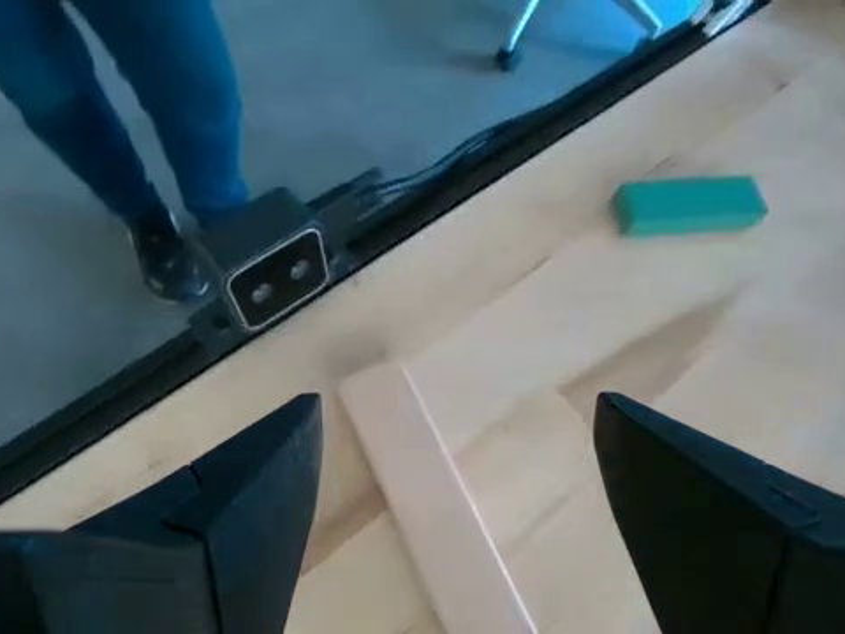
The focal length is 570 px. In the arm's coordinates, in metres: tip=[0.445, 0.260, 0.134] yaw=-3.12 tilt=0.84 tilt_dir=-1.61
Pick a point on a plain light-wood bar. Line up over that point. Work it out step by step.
Plain light-wood bar: at (435, 493)
Going straight down, the gripper lands at: (417, 513)
Error right in the image ~ 0.006 m
Error up in the image ~ 0.007 m
Image right, in the arm's axes = (cos(yaw), sin(yaw)) = (cos(-3.12), sin(-3.12)) = (-1.000, -0.022)
Image up, in the arm's axes = (-sin(yaw), cos(yaw)) = (0.022, -1.000)
Move = error right * image right + error up * image up = 0.006 * (-1.000, -0.022) + 0.007 * (0.022, -1.000) = (-0.006, -0.007) m
Goal = tip + move = (0.445, 0.260) + (-0.006, -0.007) = (0.439, 0.253) m
Distance to move = sqrt((-0.006)**2 + (-0.007)**2) = 0.009 m
Lined up to begin with (within 0.02 m)? 0.009 < 0.02, so yes
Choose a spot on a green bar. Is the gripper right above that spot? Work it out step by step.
Green bar: at (689, 205)
Going straight down, the gripper lands at: (417, 513)
Error right in the image ~ 0.136 m
Error up in the image ~ 0.149 m
Image right, in the arm's axes = (cos(yaw), sin(yaw)) = (cos(-3.12), sin(-3.12)) = (-1.000, -0.022)
Image up, in the arm's axes = (-sin(yaw), cos(yaw)) = (0.022, -1.000)
Move = error right * image right + error up * image up = 0.136 * (-1.000, -0.022) + 0.149 * (0.022, -1.000) = (-0.133, -0.152) m
Goal = tip + move = (0.445, 0.260) + (-0.133, -0.152) = (0.312, 0.108) m
Distance to move = sqrt((-0.133)**2 + (-0.152)**2) = 0.202 m
Lined up (within 0.02 m)? 0.202 >= 0.02, so no
